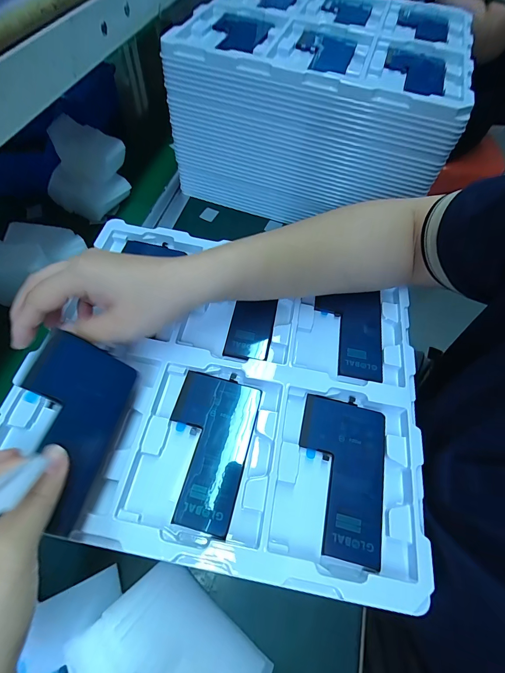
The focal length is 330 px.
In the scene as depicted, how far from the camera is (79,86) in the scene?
1.617ft

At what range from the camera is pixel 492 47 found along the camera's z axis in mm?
689

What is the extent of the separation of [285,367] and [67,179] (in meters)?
0.385

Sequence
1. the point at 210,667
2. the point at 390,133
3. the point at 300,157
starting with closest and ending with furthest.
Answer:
1. the point at 210,667
2. the point at 390,133
3. the point at 300,157

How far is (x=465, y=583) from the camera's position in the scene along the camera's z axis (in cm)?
19.4

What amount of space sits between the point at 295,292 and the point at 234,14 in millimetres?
384

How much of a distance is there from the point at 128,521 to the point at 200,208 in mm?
423

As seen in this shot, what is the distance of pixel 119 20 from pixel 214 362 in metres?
0.345

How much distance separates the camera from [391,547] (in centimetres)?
22.5

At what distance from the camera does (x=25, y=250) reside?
1.100 ft

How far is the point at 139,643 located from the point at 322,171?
469mm

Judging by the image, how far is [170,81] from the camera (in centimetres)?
36.7

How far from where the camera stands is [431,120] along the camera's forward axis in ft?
1.041

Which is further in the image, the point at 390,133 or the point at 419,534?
the point at 390,133

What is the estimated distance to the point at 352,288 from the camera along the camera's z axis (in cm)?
30.9

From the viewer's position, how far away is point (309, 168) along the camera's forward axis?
402 mm

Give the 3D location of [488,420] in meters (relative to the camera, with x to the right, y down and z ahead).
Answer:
(0.152, 0.054, 0.211)

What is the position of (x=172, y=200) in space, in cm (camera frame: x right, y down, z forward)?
(-12.3, -20.9, 50.2)

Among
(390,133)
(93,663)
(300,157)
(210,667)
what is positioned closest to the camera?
(93,663)

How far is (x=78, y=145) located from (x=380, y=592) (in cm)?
53.0

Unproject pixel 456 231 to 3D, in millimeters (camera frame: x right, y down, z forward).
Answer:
(157, -81, 251)

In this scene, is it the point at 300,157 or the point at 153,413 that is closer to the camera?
the point at 153,413
